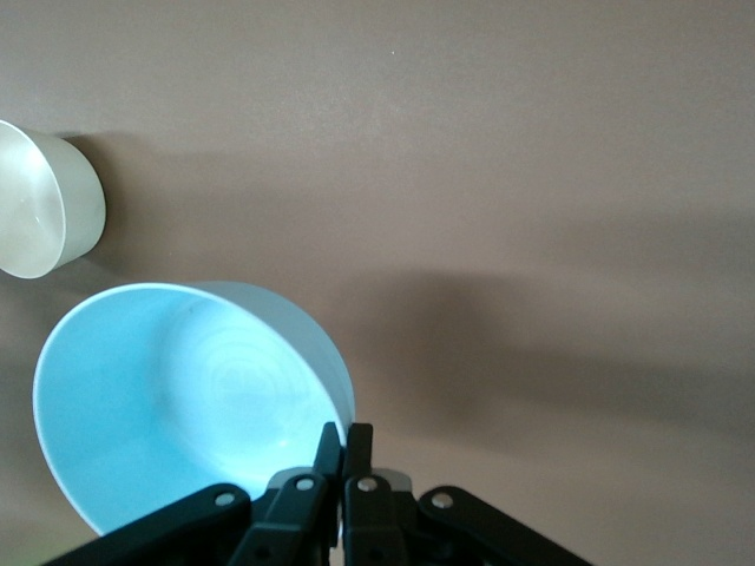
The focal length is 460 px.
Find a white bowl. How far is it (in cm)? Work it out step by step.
Pixel: (38, 191)
Edge pixels: (52, 136), (52, 269)
Apparent span = 269 − 136 = 133 px
Real span ≈ 10.3 cm
Depth = focal length × real span ÷ apparent span = 460 × 10.3 ÷ 133 = 35.6 cm
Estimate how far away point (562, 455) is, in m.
0.295
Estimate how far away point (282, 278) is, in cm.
33.3
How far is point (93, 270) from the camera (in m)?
0.395
